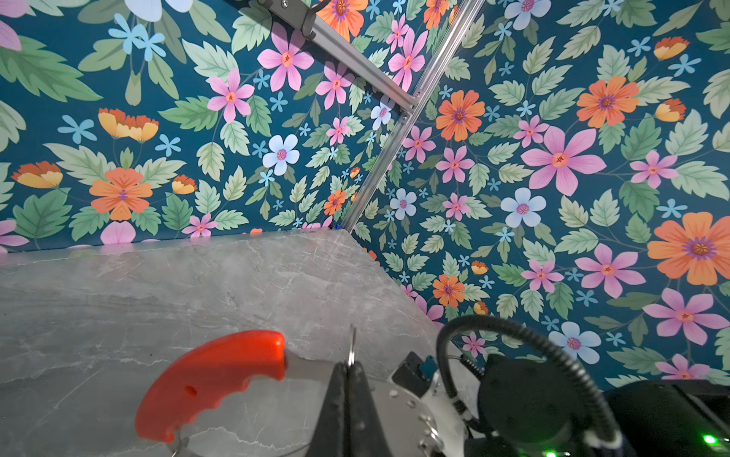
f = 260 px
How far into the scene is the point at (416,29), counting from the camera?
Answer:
~0.578 metres.
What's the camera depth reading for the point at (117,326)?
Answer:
~0.313 metres.
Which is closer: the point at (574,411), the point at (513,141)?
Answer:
The point at (574,411).
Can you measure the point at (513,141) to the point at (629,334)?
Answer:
~0.436 metres.
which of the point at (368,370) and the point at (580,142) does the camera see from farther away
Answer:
The point at (580,142).
